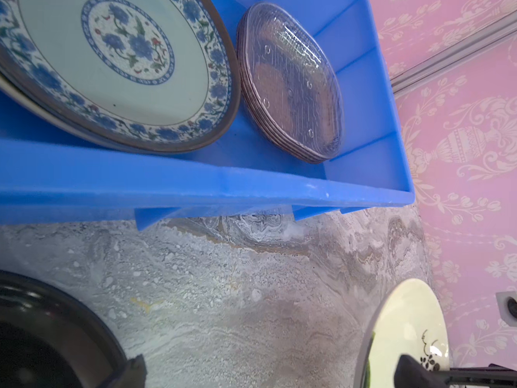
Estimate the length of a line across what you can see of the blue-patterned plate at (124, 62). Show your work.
True span: about 13.9 cm
Opposite edges: (2, 72), (238, 72)
Span in the image = 238 - 2 = 236 px
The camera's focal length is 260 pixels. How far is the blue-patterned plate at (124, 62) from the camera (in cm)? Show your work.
Distance = focal length * true span / span in the image = 260 * 13.9 / 236 = 15.3 cm
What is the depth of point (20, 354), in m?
0.110
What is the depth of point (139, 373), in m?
0.093
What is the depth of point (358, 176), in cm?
30.9
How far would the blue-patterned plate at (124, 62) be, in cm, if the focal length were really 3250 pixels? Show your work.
Distance = focal length * true span / span in the image = 3250 * 13.9 / 236 = 191.4 cm
